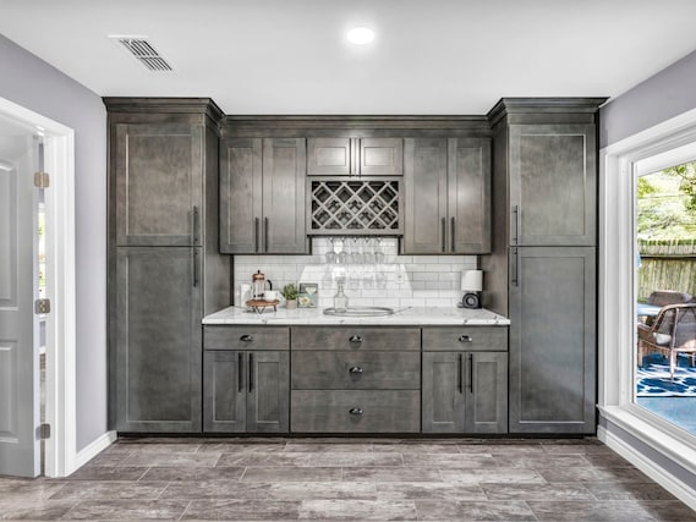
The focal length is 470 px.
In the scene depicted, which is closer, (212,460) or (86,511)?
(86,511)

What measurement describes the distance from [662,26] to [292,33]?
1.79 m

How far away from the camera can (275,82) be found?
2993 mm

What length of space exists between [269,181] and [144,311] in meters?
1.33

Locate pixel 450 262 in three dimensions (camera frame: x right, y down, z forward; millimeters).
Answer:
(887, 10, 4054)

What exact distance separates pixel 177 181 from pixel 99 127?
0.63m

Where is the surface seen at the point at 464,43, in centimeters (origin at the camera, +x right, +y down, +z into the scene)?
(61, -113, 244)

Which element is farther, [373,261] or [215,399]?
[373,261]

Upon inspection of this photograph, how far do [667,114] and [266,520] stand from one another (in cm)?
315

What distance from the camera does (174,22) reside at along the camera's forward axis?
7.42 ft

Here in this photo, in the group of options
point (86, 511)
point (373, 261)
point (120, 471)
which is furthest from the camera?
point (373, 261)

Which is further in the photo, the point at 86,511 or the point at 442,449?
the point at 442,449

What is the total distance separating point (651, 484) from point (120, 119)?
417cm

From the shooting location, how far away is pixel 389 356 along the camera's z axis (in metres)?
3.39

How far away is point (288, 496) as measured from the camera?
8.63 feet

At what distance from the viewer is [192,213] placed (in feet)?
11.1

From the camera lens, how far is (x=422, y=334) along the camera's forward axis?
338cm

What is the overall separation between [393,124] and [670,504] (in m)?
2.98

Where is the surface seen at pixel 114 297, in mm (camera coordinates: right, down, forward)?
(-1658, 260, 3374)

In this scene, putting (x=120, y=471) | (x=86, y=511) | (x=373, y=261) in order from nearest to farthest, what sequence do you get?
(x=86, y=511) < (x=120, y=471) < (x=373, y=261)

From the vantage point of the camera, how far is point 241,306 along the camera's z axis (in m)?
4.03

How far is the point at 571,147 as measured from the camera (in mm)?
3354

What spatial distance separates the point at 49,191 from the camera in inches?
113
